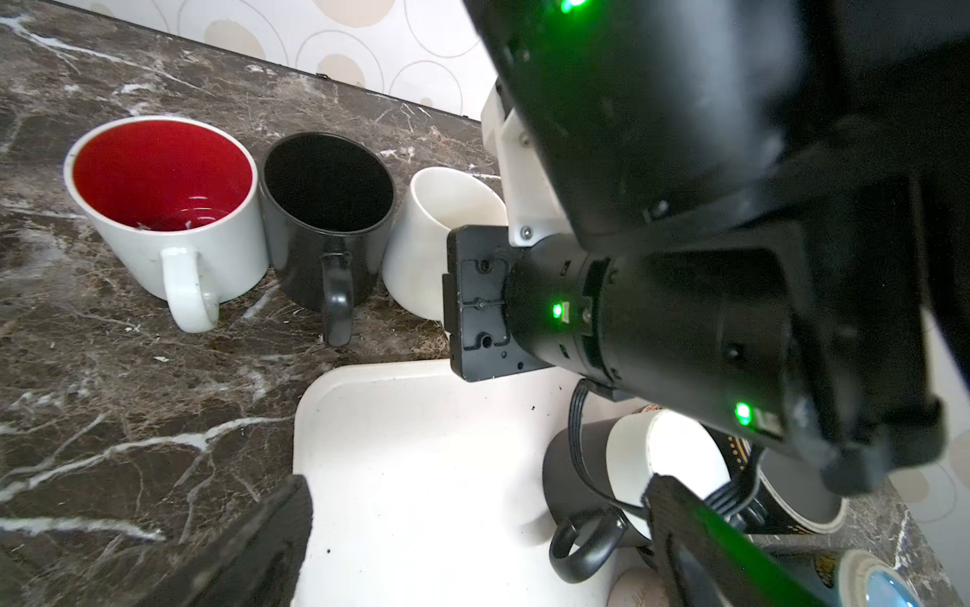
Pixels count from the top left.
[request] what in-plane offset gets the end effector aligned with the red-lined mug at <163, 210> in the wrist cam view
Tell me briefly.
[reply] Approximately 21.9 cm to the left and 3.7 cm up.
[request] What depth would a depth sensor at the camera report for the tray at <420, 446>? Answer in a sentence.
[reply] The camera is 25.2 cm from the tray at <420, 446>.
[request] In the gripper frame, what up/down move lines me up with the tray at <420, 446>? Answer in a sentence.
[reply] The gripper's vertical error to the tray at <420, 446>, expressed in its own frame, is 11.4 cm down.
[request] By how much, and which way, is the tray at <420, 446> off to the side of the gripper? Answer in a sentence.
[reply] My estimate is 4.3 cm to the left.
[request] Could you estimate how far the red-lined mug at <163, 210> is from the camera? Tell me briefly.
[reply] Roughly 23.6 cm from the viewpoint.
